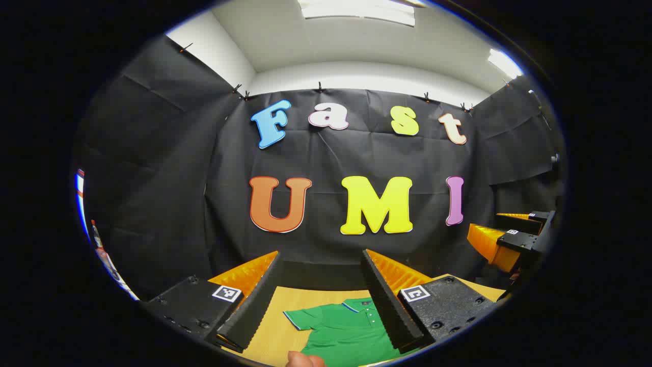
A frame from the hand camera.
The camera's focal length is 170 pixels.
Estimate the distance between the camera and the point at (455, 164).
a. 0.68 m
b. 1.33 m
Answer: a
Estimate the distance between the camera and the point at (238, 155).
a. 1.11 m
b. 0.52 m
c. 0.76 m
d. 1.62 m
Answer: c
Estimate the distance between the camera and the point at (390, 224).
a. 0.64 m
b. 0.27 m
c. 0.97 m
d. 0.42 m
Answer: a
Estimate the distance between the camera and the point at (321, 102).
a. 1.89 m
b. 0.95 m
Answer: b
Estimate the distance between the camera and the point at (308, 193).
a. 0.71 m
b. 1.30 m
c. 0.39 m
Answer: a
